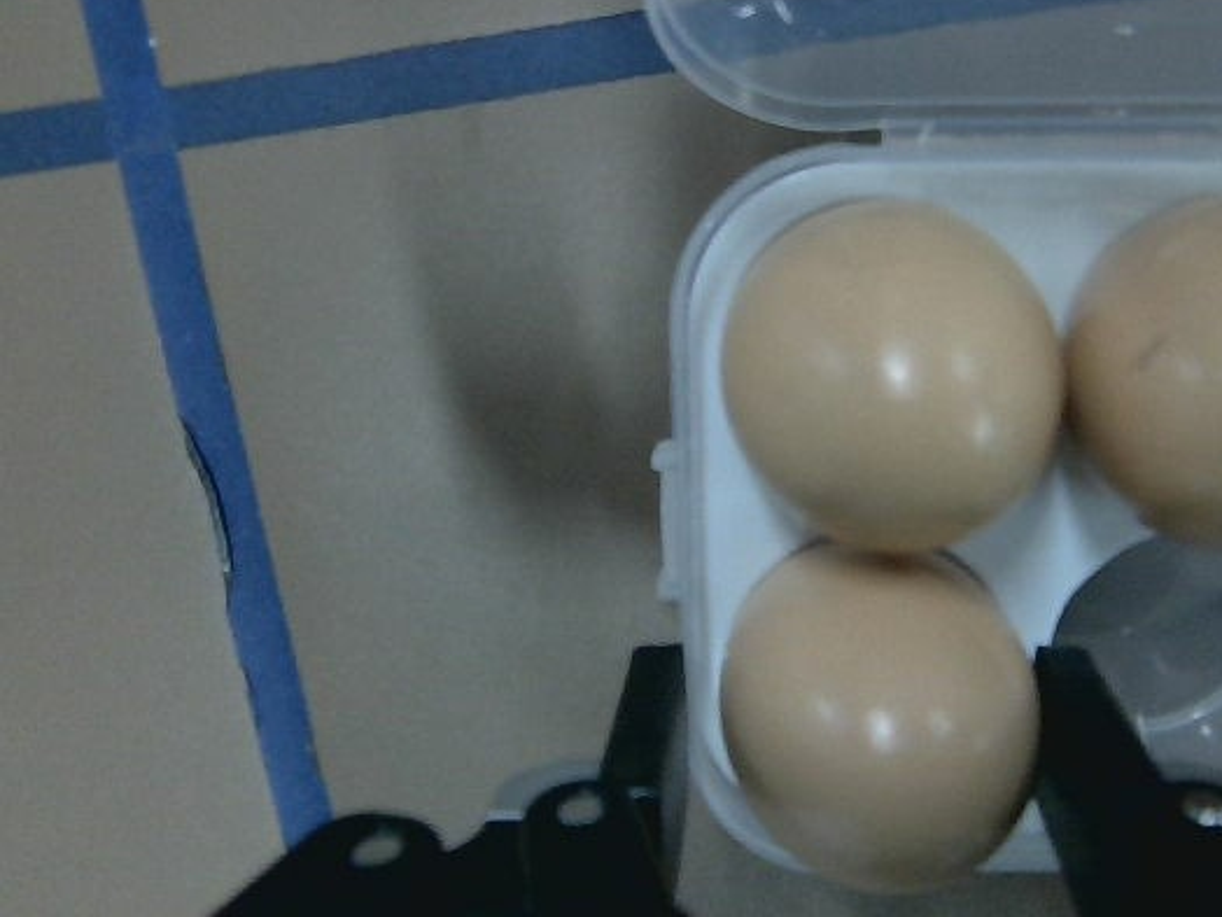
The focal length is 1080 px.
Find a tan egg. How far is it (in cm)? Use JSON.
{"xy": [878, 689], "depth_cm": 12.9}
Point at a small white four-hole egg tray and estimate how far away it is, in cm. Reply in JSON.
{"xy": [1055, 199], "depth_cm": 13.9}
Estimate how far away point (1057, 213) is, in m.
0.139
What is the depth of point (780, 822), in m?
0.136
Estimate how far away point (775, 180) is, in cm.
13.9
